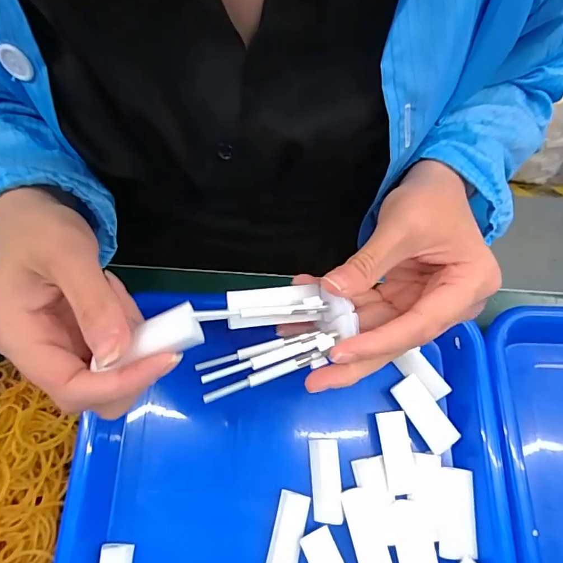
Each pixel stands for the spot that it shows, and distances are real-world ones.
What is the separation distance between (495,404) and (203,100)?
0.24 m

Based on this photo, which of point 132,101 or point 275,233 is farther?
point 275,233

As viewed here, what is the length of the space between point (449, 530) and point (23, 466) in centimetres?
25.3

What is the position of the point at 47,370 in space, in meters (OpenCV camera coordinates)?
(-0.094, 0.036, 0.168)

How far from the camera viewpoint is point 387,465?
0.26 meters

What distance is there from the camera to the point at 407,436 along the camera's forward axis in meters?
0.26

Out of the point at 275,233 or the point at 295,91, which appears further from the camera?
the point at 275,233

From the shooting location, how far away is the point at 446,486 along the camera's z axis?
0.847ft

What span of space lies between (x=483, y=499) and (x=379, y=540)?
0.208ft

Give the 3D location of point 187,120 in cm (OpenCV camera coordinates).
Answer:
(-5.0, -8.6, 22.1)

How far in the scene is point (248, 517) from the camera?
266 mm

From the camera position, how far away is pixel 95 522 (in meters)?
0.25

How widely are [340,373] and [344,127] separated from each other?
12.2cm

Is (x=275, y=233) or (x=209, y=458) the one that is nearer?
(x=209, y=458)

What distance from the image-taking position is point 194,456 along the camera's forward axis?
0.28 m

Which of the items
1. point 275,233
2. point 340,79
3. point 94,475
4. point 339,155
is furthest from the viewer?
point 275,233

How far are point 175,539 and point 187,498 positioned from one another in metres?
0.02

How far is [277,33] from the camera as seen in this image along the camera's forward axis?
0.652 feet

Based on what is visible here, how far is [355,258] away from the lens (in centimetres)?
20.4

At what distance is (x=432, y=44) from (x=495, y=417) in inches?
8.24

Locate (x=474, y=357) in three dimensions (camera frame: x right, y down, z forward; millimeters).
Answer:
(120, 47, 272)

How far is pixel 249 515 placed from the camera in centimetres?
26.6

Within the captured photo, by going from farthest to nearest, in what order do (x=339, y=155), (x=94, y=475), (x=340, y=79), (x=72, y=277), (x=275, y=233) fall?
1. (x=275, y=233)
2. (x=94, y=475)
3. (x=339, y=155)
4. (x=340, y=79)
5. (x=72, y=277)
